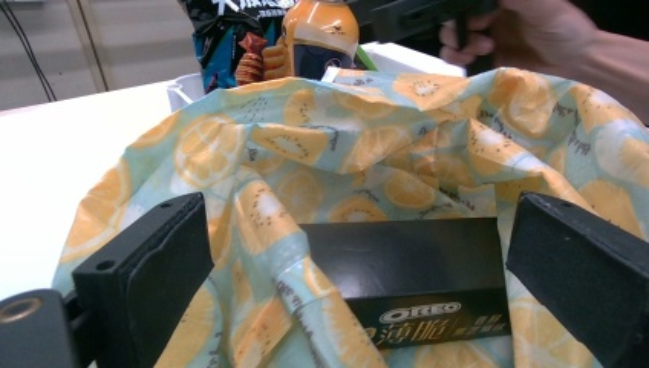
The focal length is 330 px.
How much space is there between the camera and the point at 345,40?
0.24 metres

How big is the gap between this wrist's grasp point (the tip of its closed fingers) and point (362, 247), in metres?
0.06

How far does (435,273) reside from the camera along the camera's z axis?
0.529 ft

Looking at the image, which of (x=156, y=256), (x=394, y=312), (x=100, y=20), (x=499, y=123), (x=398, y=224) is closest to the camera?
(x=156, y=256)

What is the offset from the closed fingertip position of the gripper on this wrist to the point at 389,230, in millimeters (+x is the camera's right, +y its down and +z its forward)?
(26, 18, 69)

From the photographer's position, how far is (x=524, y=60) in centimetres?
27.9

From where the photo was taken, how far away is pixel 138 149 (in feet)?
0.49

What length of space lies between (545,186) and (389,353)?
0.383ft

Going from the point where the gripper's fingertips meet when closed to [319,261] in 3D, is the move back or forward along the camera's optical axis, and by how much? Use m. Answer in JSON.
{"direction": "forward", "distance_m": 0.048}

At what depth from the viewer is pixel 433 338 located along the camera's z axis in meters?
0.18

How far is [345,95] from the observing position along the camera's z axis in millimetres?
183

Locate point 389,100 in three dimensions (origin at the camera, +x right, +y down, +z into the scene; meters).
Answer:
(0.037, -0.048, 0.191)

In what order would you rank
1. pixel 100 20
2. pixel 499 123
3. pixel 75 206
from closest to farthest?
pixel 499 123, pixel 75 206, pixel 100 20

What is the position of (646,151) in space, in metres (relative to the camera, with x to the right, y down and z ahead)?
(0.138, -0.014, 0.142)

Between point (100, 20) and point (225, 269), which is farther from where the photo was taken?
point (100, 20)

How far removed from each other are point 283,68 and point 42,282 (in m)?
0.27

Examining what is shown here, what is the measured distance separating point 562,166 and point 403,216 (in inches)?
4.52

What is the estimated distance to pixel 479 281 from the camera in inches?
6.32

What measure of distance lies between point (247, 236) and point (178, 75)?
63.85 inches

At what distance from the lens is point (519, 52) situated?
27.7 cm

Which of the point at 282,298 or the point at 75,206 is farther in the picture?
the point at 75,206

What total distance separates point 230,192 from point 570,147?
18.3 cm

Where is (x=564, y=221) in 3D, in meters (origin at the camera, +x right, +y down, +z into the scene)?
(0.055, 0.009, 0.075)

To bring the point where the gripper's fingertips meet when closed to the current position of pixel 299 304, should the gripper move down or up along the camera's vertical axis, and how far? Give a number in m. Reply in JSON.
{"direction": "down", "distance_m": 0.031}

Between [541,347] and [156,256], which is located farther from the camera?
[541,347]

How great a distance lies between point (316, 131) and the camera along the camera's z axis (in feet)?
0.60

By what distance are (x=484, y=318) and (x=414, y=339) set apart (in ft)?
0.12
